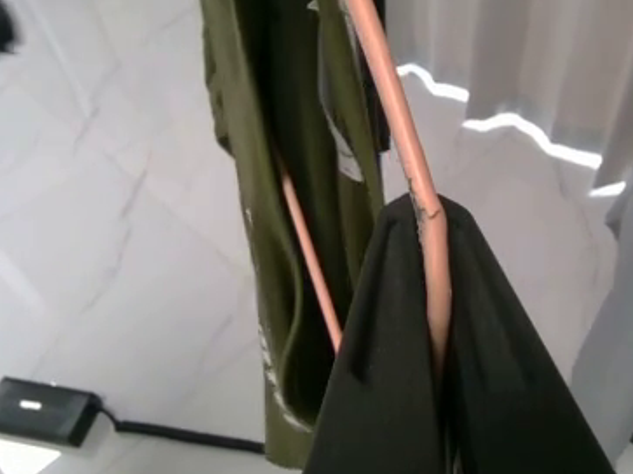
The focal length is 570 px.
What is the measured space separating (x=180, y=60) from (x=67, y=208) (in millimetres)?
715

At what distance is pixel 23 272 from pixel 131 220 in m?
0.275

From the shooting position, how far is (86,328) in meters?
1.302

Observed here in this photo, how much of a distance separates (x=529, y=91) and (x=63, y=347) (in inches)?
51.18

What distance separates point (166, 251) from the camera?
142.3cm

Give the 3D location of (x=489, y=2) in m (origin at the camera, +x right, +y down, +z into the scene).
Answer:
(0.422, -0.572, 1.320)

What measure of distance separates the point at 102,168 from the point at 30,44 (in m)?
0.854

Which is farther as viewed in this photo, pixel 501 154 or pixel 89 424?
pixel 501 154

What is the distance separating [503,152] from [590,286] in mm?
476

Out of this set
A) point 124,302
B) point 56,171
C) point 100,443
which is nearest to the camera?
point 100,443

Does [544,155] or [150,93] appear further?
[150,93]

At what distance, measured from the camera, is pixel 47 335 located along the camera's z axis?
4.282 feet

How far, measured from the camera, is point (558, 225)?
131.8 centimetres

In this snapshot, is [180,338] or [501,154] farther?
[501,154]

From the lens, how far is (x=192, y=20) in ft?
7.116

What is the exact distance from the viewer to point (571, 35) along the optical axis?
1237 mm

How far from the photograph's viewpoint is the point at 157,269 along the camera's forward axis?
4.558ft

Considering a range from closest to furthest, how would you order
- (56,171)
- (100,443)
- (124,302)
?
1. (100,443)
2. (124,302)
3. (56,171)

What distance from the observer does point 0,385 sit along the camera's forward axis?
1193 millimetres

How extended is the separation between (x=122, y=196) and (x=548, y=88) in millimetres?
1159

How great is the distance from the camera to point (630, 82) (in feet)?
3.847

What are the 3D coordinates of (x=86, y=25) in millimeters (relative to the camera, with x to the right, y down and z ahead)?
(-865, -808, 2210)

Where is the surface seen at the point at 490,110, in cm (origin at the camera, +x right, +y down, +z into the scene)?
(49.9, -36.1, 155.1)
